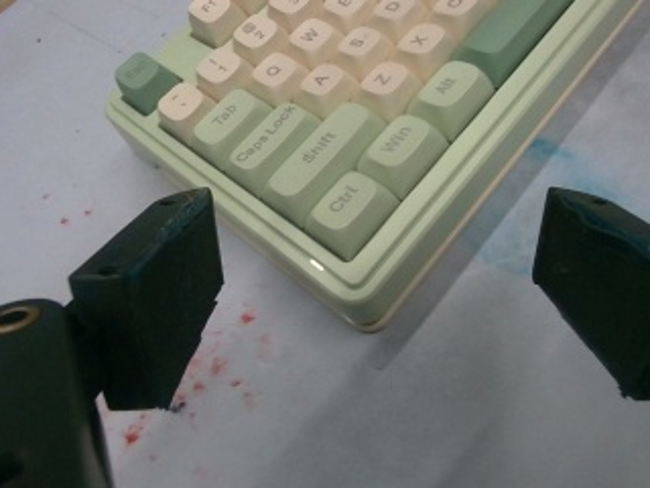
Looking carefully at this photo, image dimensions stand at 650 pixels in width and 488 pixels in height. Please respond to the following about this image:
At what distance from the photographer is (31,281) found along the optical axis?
19.0 centimetres

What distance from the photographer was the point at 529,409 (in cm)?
10.7

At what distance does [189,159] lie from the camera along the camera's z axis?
0.152 m

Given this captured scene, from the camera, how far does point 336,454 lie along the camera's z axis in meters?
0.118

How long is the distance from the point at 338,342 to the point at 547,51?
0.360ft

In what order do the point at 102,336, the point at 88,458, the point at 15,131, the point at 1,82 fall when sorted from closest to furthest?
1. the point at 88,458
2. the point at 102,336
3. the point at 15,131
4. the point at 1,82

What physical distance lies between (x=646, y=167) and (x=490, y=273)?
0.057 m

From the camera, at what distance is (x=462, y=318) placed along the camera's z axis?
0.123 metres

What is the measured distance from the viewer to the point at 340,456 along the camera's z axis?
118 millimetres

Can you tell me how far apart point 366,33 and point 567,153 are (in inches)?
3.03

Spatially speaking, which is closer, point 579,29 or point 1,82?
point 579,29

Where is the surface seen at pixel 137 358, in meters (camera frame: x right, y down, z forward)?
(-0.031, 0.019, 0.075)

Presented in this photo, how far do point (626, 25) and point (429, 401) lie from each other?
14.9cm

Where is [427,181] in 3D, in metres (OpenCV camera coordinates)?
(0.029, -0.017, 0.122)

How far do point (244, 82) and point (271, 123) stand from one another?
2.8 centimetres

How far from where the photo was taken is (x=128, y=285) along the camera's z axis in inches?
2.81

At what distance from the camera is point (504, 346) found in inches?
4.57

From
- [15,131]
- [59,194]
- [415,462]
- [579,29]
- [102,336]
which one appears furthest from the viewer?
[15,131]

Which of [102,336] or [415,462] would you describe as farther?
[415,462]

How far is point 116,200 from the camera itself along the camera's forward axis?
7.73 inches

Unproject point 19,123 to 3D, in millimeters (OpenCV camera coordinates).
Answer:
(-169, -67, 254)

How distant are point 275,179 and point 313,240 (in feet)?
0.071

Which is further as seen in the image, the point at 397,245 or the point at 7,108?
the point at 7,108
